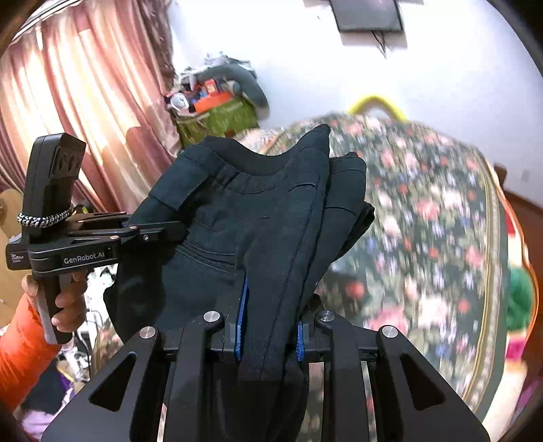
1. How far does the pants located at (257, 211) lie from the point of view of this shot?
16.2 cm
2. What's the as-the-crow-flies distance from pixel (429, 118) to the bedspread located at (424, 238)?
114.2 cm
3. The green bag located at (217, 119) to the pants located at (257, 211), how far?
146.0 cm
